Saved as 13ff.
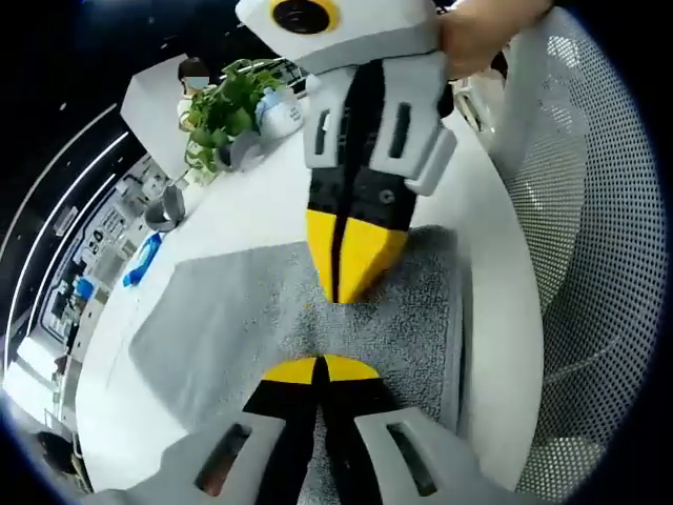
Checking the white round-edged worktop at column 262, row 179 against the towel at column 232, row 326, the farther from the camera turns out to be the white round-edged worktop.
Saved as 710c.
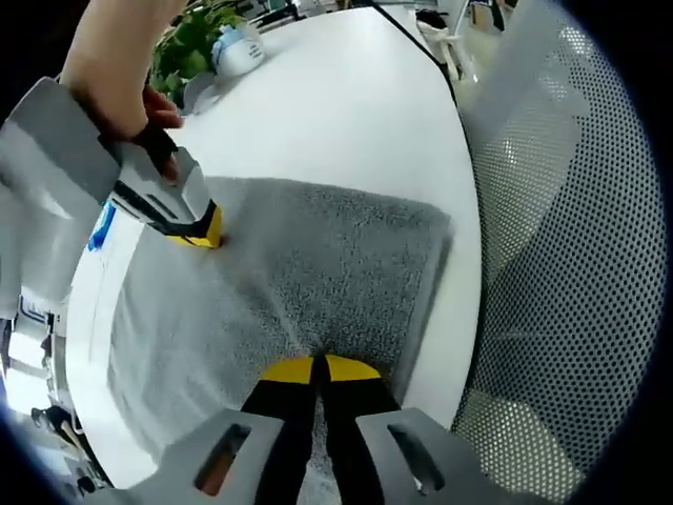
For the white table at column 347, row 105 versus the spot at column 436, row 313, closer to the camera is the spot at column 436, row 313.
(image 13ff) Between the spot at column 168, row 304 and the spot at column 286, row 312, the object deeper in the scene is the spot at column 168, row 304.
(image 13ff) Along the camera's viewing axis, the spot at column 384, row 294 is 132 millimetres out.
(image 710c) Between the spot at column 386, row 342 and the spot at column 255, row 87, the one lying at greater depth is the spot at column 255, row 87.
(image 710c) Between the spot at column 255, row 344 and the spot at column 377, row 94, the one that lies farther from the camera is the spot at column 377, row 94.
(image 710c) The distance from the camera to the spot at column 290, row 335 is 125 millimetres.
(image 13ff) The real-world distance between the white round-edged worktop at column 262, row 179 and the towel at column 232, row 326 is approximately 300 millimetres.
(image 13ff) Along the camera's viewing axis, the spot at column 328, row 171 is 107 millimetres out.
